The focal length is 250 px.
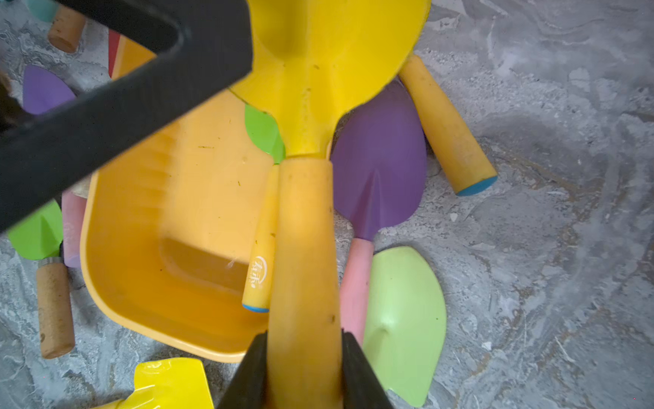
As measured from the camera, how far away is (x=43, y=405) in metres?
0.239

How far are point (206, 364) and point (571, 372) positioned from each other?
27.4cm

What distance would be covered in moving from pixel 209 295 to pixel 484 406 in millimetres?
221

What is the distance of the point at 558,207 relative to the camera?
0.191m

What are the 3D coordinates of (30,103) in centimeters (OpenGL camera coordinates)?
(-32.9, 10.4, -25.0)

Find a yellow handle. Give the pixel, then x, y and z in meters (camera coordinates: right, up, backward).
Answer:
(262, 249), at (-0.047, -0.030, -0.179)

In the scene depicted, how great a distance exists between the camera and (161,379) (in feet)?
0.697

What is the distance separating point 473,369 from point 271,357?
18.7cm

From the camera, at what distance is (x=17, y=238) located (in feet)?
0.802

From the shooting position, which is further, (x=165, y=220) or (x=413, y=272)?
(x=165, y=220)

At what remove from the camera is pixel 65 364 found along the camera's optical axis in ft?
0.781

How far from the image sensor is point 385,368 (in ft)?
0.640

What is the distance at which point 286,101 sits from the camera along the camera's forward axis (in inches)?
3.26

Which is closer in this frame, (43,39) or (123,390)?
(123,390)

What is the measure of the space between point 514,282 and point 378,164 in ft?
0.406

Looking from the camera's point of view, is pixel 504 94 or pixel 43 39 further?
pixel 43 39

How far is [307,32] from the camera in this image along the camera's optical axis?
80 mm

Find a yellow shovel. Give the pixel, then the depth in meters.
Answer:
(305, 253), 0.073 meters

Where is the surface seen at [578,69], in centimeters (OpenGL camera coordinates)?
(17.7, 8.9, -19.4)
